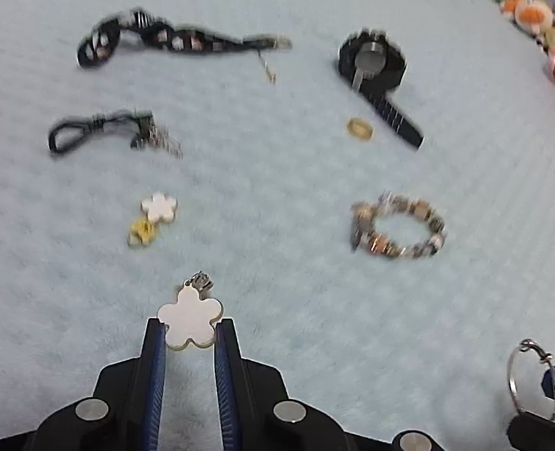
Prompt: Going by depth from the camera, is the spot at (29, 282) the nearer one relative to the spot at (236, 282)?
Response: yes

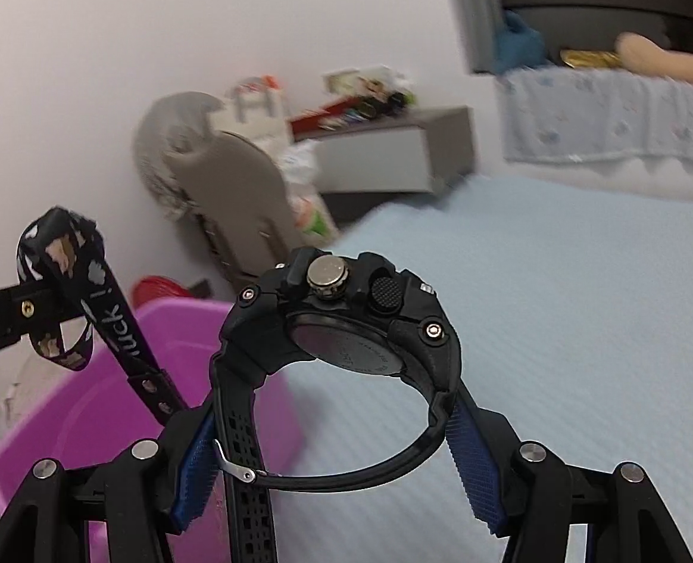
Prompt: Going by depth from the camera, is the spot at (121, 165) the nearer one relative to the spot at (209, 68)?
Response: yes

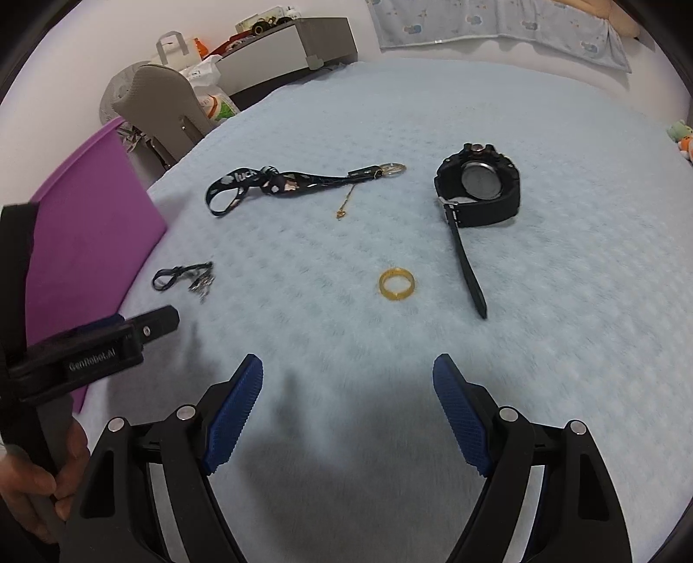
Prompt: Going by depth from the camera, is the spot at (331, 292) the nearer one relative to the spot at (281, 448)?
Response: no

